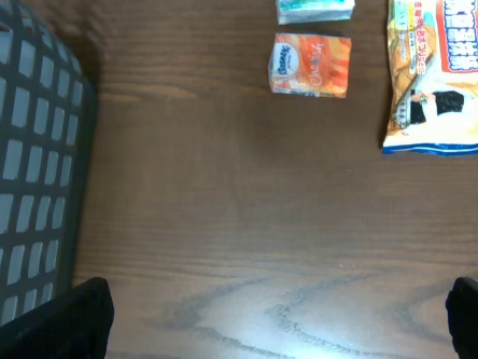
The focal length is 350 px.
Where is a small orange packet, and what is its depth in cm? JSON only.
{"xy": [310, 56], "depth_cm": 32.8}
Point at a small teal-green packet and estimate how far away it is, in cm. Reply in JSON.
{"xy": [312, 0], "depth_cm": 33.3}
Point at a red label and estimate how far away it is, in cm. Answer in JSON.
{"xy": [465, 59], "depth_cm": 31.0}
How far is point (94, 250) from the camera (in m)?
0.344
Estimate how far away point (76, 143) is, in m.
0.315
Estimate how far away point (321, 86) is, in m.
0.326
